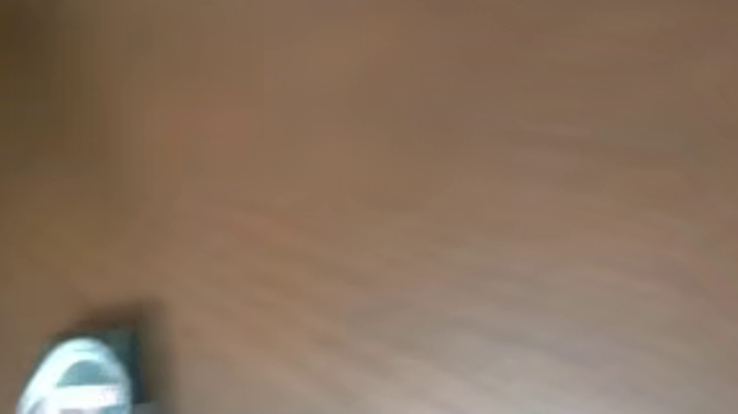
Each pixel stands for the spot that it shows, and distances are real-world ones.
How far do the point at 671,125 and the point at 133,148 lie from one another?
26.5cm

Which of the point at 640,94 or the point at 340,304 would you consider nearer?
the point at 640,94

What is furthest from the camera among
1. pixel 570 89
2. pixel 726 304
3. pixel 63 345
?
pixel 63 345

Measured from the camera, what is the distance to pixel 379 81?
364mm

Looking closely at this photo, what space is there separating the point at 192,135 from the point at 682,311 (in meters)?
0.238

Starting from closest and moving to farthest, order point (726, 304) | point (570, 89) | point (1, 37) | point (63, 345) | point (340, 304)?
point (726, 304)
point (570, 89)
point (340, 304)
point (63, 345)
point (1, 37)

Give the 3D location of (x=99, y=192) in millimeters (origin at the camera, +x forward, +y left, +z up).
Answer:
(444, 144, 8)

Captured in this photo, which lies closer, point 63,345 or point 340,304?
point 340,304

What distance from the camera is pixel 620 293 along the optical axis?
1.039 feet

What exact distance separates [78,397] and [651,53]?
309mm

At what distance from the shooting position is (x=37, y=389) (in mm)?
430

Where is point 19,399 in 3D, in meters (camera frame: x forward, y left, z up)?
(0.474, 0.198, -0.109)

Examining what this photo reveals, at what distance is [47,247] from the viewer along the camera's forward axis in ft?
1.519

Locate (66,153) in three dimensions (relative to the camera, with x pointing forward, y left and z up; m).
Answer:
(0.457, 0.167, 0.030)

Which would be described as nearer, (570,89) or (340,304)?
(570,89)

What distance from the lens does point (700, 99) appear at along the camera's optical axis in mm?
303

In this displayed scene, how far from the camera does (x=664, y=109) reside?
1.012 feet

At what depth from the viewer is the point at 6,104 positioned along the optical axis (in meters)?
0.481

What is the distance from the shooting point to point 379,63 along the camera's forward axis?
364mm

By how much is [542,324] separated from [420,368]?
56 millimetres

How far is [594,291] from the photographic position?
1.054 ft

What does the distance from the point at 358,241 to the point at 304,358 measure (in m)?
0.060

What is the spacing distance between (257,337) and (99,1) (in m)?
0.203
